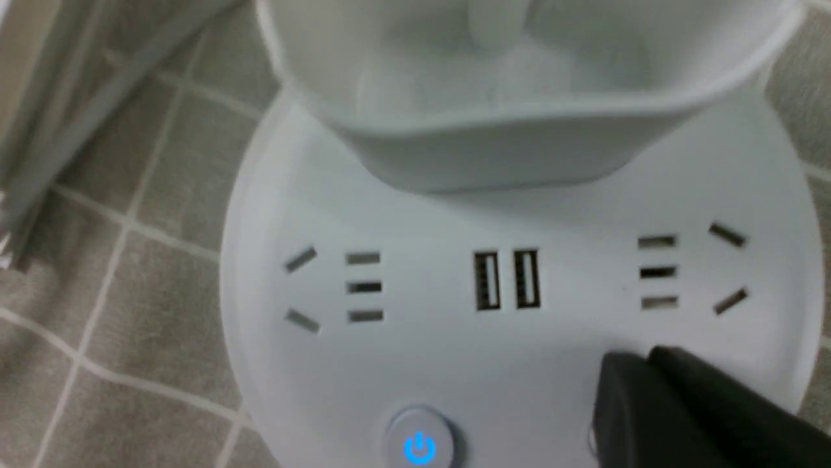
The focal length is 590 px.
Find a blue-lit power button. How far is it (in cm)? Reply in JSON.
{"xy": [419, 437], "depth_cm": 12.3}
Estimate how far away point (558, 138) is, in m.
0.082
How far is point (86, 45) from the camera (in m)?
0.157
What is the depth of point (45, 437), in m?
0.159
